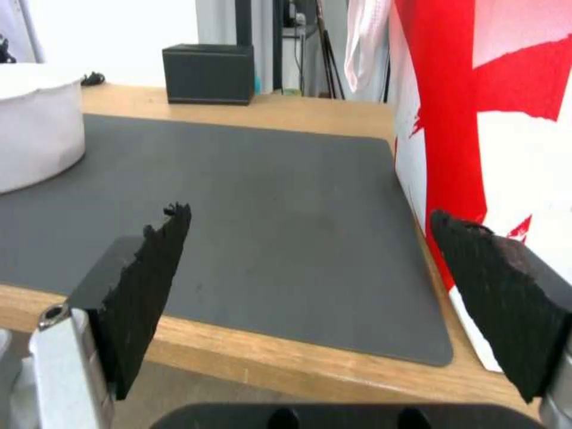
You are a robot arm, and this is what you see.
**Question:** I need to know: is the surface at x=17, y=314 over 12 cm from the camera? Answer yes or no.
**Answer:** yes

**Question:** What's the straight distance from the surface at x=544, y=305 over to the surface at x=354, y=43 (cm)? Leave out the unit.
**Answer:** 27

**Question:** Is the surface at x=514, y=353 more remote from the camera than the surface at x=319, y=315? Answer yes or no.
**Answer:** no

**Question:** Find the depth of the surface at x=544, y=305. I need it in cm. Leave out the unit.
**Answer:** 7

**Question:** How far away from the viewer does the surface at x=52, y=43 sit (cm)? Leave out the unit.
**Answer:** 89

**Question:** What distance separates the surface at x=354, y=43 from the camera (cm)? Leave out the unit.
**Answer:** 30

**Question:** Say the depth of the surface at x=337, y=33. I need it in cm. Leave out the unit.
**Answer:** 284

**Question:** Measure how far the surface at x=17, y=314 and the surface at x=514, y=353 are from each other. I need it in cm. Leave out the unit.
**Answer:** 35

